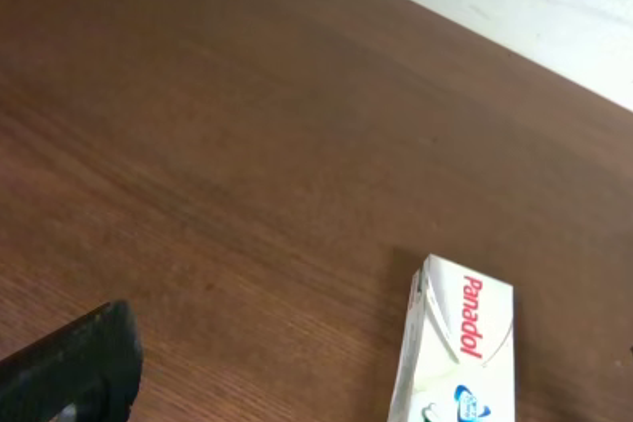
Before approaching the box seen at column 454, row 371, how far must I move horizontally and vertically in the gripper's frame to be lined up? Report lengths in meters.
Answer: Move 0.028 m right and 0.123 m down.
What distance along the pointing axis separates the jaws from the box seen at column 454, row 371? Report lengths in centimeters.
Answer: 9.4 cm along the approach axis.
